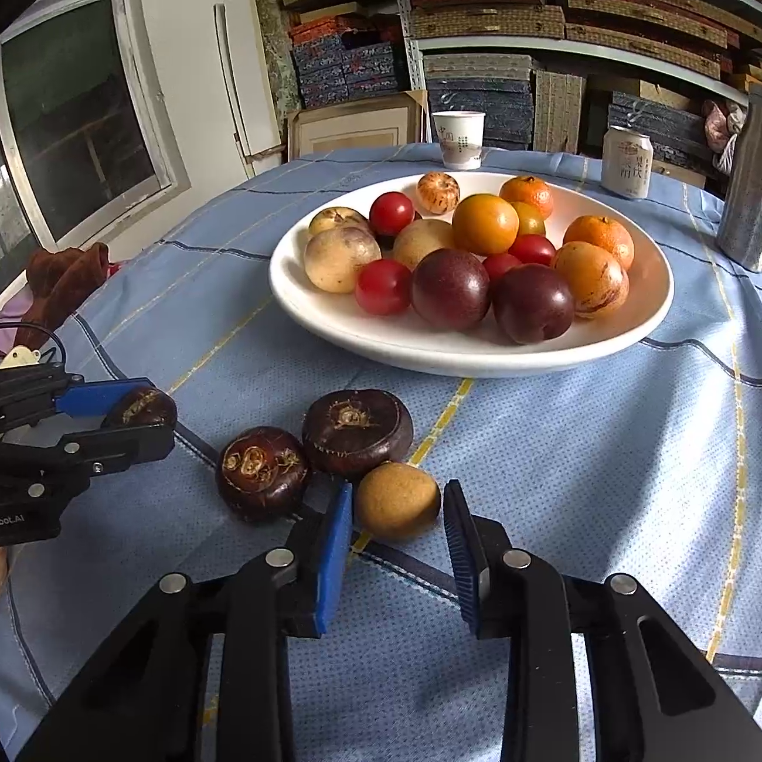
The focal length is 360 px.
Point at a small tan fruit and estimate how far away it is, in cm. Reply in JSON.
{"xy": [398, 498], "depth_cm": 11.3}
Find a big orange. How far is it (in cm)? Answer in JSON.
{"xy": [486, 223], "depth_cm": 17.4}
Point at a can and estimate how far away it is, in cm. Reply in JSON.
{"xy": [626, 152], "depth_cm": 28.2}
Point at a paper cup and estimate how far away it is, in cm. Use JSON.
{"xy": [457, 128], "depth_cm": 36.7}
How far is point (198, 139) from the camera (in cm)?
97.0
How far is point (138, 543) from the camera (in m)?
0.13
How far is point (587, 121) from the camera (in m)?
0.87
